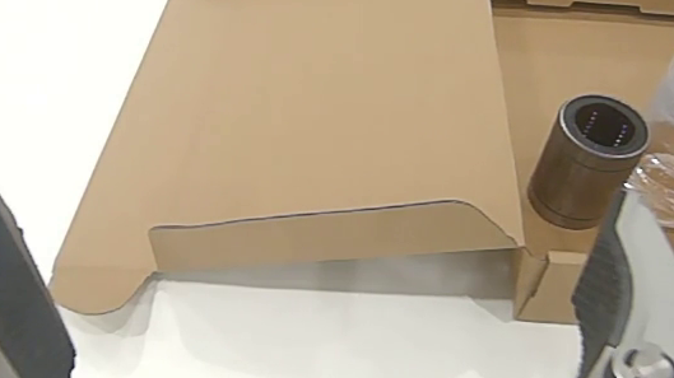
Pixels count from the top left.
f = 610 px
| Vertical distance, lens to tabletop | 0.324 meters |
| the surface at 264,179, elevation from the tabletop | 0.029 meters |
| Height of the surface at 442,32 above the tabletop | 0.057 meters |
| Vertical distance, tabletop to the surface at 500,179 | 0.064 meters |
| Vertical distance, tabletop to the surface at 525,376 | 0.000 meters |
